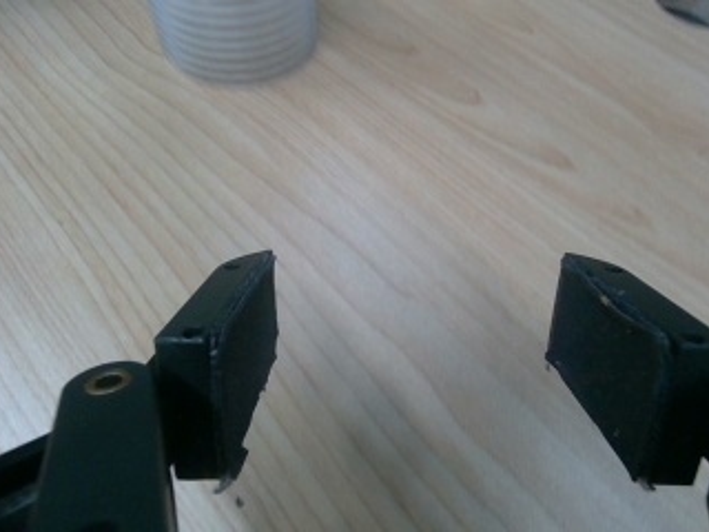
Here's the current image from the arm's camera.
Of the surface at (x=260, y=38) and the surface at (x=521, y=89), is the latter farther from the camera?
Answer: Yes.
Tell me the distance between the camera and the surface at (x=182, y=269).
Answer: 16.3 cm.
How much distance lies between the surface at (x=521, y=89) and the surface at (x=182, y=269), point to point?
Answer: 16.9 cm.
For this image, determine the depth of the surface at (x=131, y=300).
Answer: 15.6 cm.
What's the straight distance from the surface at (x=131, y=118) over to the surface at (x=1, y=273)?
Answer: 7.7 cm.
